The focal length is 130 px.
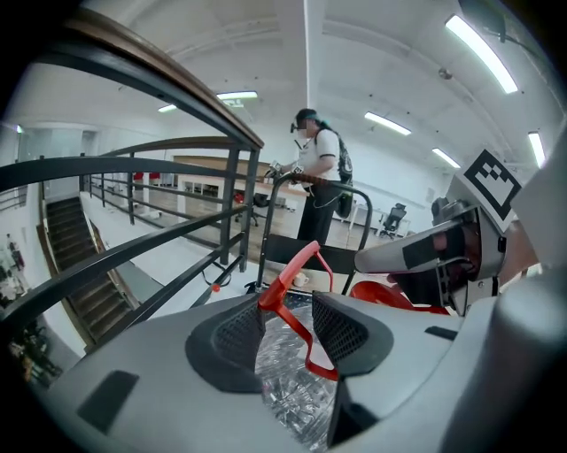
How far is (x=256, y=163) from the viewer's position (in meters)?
0.737

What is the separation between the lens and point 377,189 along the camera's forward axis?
12.374 ft

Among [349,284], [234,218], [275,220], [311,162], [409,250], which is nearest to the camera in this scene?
[409,250]

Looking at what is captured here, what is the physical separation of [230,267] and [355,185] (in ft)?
13.950

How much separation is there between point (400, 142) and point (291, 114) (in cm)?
353.3

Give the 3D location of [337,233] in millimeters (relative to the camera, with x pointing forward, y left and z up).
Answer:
(2901, -1088, -122)

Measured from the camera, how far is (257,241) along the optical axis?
1742mm

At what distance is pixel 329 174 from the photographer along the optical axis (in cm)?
101.4

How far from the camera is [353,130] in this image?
130.29 inches

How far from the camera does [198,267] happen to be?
0.434m

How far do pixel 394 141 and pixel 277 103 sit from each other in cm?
381.2

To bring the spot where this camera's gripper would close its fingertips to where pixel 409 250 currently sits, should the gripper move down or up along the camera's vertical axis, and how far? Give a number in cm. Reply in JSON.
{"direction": "up", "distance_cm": 3.3}

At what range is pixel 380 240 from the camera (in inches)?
123.86

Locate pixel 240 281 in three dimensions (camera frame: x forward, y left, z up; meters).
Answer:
(0.838, 0.320, -0.364)

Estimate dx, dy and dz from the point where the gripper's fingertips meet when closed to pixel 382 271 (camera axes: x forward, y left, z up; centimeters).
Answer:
(0.0, -8.2, 1.2)

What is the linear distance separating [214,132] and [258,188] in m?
4.637

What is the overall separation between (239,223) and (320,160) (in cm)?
173.1

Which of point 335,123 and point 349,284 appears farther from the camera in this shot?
point 335,123

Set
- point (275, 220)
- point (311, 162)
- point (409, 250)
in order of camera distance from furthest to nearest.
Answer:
point (275, 220) → point (311, 162) → point (409, 250)

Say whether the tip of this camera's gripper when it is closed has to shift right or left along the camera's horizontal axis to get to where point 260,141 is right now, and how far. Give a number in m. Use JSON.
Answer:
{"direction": "left", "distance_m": 0.166}

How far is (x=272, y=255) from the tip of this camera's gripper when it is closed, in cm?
55.5

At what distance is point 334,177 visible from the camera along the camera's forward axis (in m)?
1.041

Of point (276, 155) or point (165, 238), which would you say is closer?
point (165, 238)

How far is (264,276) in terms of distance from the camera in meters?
1.082

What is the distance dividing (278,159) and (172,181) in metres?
4.280

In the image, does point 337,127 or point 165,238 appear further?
point 337,127

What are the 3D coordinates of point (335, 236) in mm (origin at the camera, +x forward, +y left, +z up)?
(2605, -940, -180)
